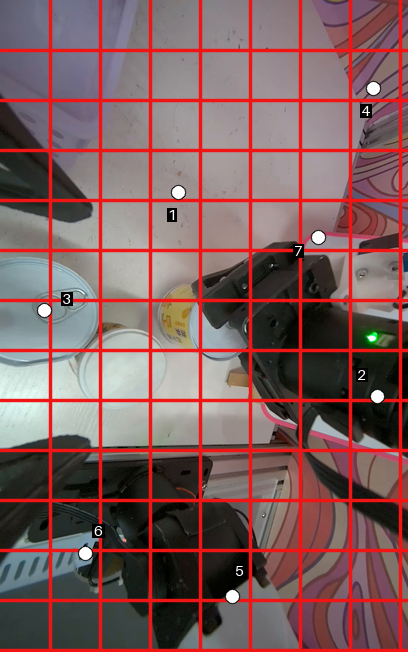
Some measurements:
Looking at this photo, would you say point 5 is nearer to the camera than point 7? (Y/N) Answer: Y
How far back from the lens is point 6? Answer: 0.252 meters
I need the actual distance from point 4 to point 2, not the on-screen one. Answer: 0.678 meters
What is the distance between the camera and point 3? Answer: 0.157 meters
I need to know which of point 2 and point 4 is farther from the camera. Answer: point 4
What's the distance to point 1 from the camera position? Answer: 0.264 meters
